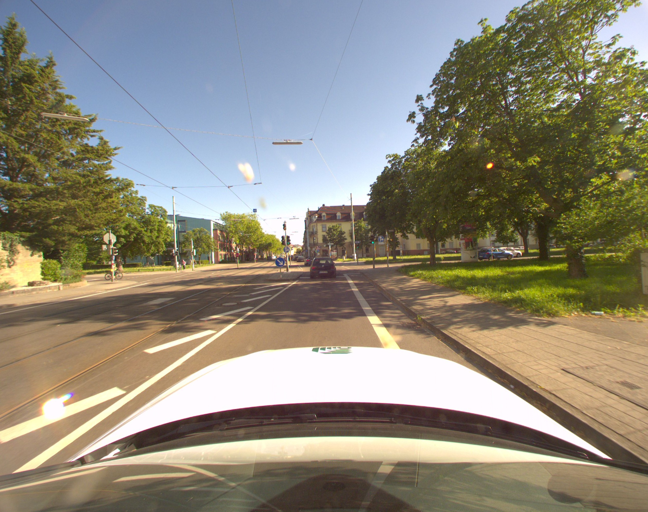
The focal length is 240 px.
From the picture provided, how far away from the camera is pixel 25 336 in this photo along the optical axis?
5.15m

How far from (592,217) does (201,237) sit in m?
64.2

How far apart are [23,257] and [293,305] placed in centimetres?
1978

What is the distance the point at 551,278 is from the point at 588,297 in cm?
372

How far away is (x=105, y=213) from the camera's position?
1873 cm

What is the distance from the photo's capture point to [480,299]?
6.67m

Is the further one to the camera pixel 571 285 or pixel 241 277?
pixel 241 277

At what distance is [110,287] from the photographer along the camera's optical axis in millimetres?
16438

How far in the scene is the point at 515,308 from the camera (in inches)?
217

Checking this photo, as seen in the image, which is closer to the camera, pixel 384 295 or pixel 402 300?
pixel 402 300

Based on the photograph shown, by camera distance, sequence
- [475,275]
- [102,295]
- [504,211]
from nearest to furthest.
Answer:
[504,211] < [475,275] < [102,295]

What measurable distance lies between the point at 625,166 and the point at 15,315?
66.5ft

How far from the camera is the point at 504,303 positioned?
598cm

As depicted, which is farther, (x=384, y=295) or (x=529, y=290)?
(x=384, y=295)

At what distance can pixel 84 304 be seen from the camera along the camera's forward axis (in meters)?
9.28

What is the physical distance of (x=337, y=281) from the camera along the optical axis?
1363 cm

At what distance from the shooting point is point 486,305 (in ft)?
19.6

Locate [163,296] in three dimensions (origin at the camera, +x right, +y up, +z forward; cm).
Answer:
(-683, -171, 1004)

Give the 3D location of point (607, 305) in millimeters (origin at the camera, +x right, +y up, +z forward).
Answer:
(6273, -1140, 5456)

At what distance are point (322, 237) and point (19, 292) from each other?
2508 inches

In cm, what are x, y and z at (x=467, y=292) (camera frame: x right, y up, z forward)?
(435, -118, 760)

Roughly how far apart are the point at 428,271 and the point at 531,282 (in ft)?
17.8

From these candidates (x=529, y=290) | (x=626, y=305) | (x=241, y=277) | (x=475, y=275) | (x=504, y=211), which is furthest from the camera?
(x=241, y=277)
